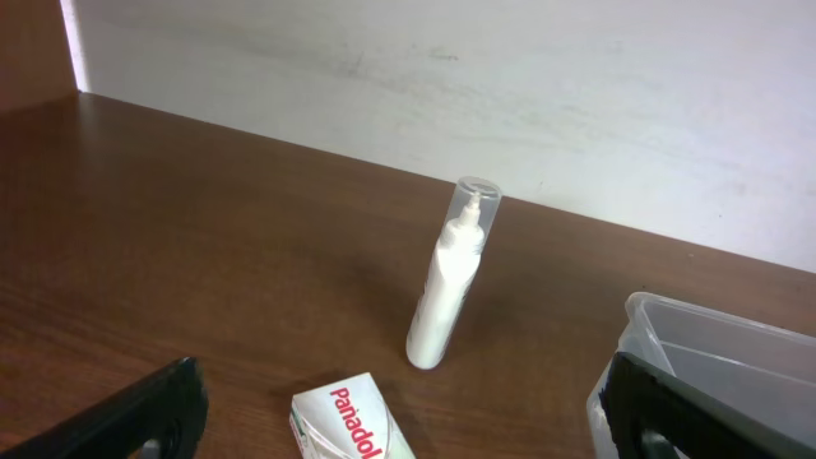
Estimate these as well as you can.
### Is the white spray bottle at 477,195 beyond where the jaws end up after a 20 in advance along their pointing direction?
no

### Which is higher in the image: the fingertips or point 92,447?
the fingertips

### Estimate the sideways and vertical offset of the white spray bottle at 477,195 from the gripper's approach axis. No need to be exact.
0.04 m to the right / 0.02 m down

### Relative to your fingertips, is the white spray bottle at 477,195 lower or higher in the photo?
higher

